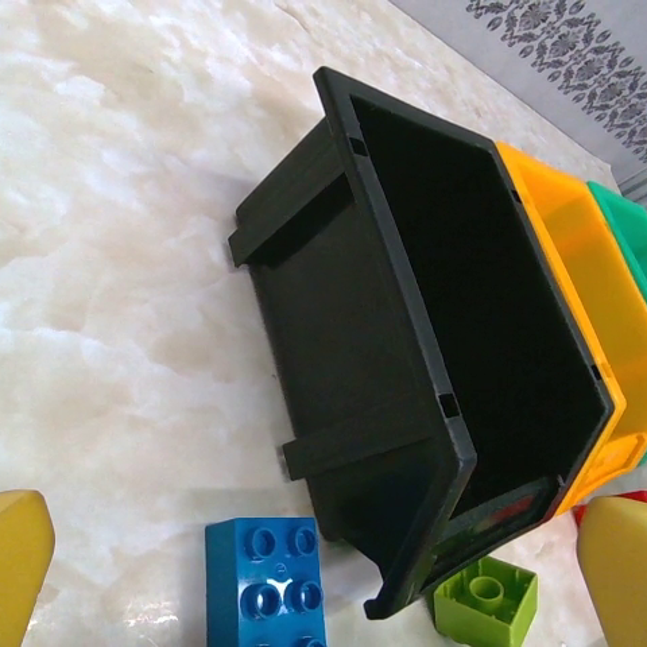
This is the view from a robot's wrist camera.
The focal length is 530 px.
In this view, is the lime green single-stud brick near 488,593 located to the right of the fingertips? (Y/N)
Y.

Is the straight-line distance from the robot's fingertips to the blue two-by-two brick near 266,587 at most 4 centimeters? (Y/N)
N.

Is it true that advancing the gripper 4.1 centimeters would make its fingertips overshoot the lime green single-stud brick near 488,593? (Y/N)
N.

